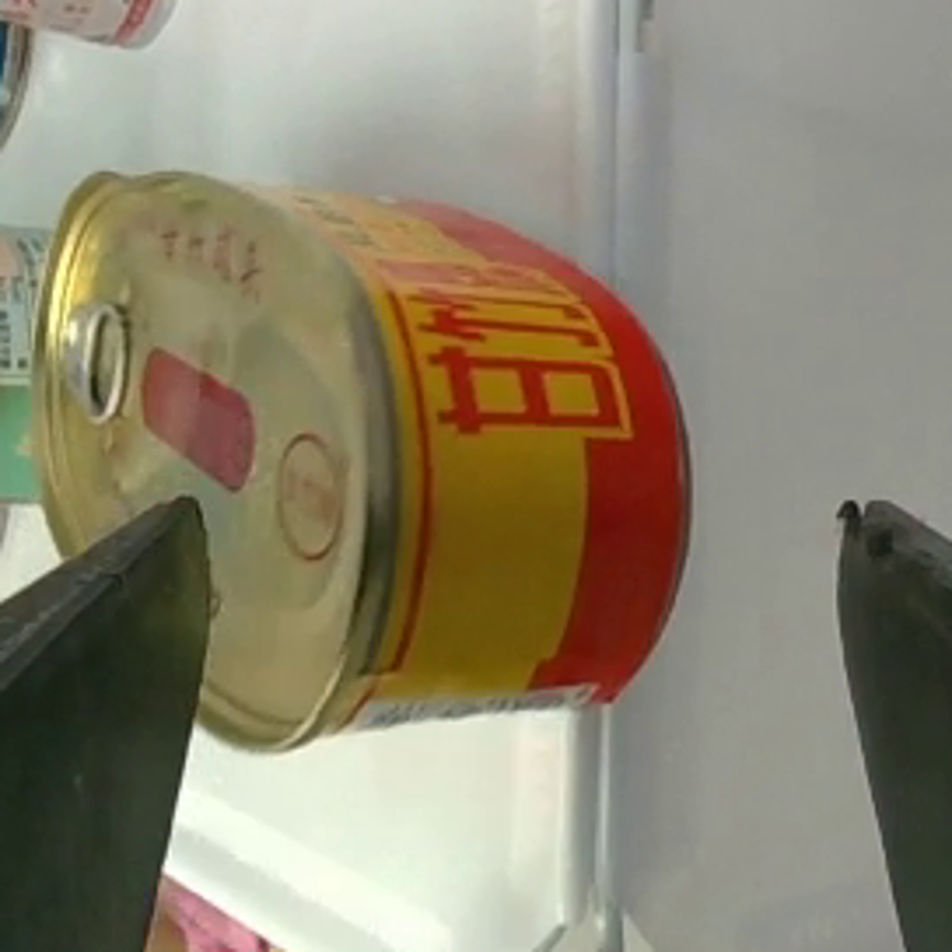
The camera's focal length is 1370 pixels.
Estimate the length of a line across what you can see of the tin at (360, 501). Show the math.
True size ≈ 6.5 cm
Endpoints: (360, 201), (360, 726)
Apparent size = 726 - 201 = 525 px
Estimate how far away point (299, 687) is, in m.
0.15
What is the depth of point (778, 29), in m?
0.21
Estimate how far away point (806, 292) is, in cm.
21.2
